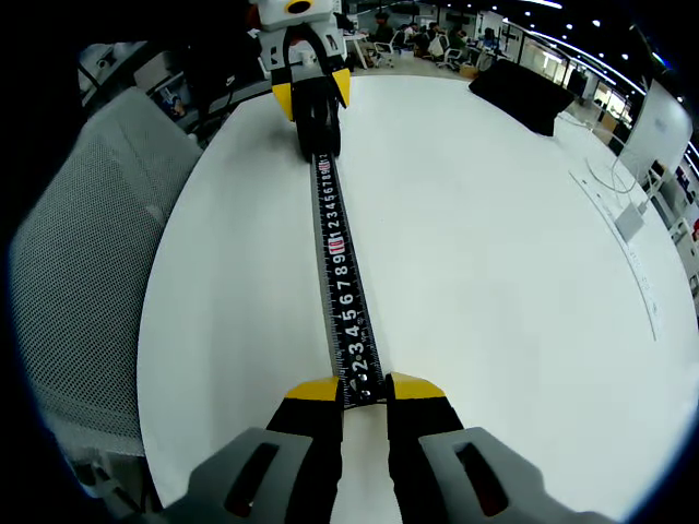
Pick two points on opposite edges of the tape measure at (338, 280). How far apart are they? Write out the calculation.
Physical size ≈ 2.5 cm
Endpoints: (322, 284), (360, 275)
Size in the image = √((360 − 322)² + (284 − 275)²) = 39 px
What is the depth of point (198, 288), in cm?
15.8
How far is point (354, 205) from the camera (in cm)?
19.0
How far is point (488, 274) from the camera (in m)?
0.151
